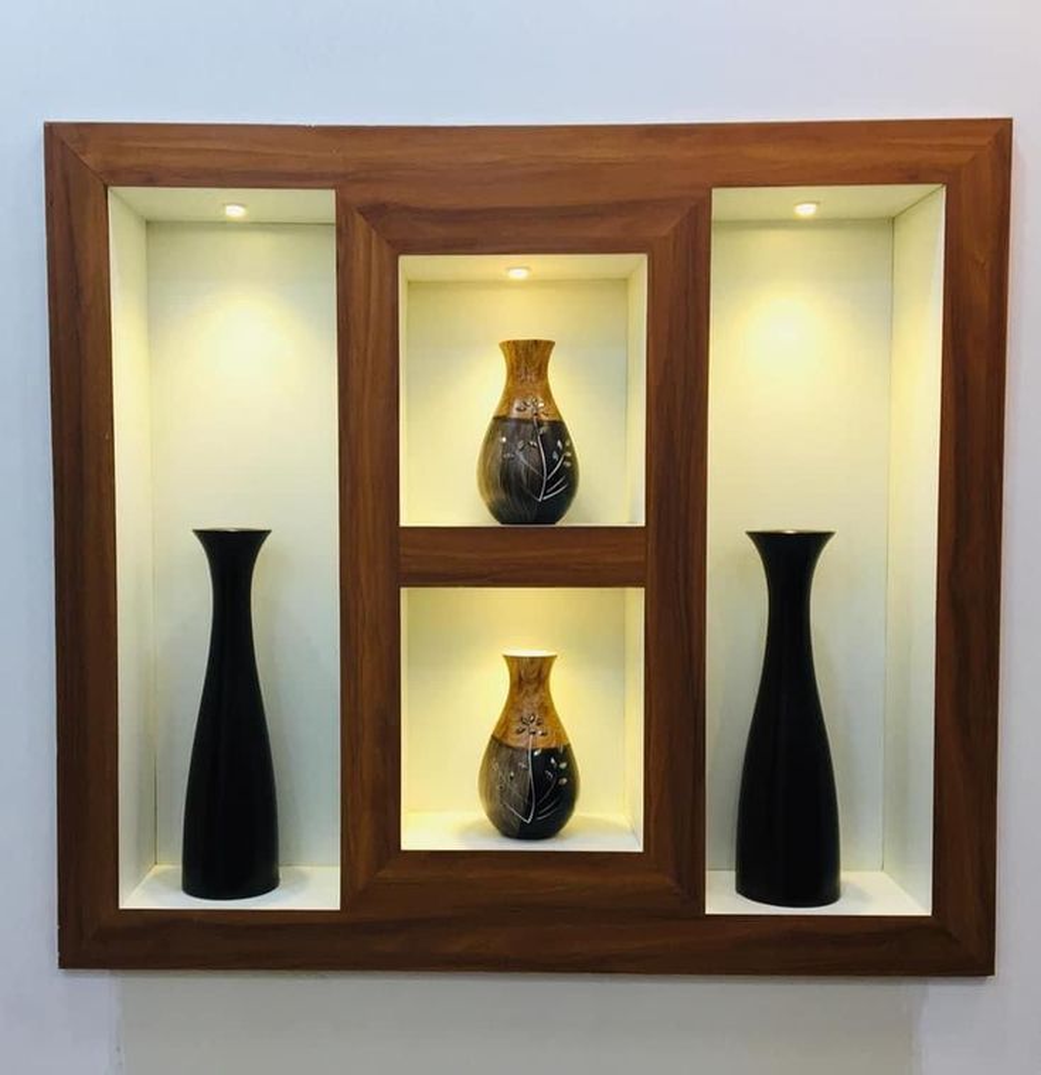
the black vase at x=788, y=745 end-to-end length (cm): 43
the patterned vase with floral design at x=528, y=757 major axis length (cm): 22
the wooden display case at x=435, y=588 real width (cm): 106
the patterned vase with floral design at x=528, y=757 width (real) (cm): 10
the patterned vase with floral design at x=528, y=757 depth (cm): 170
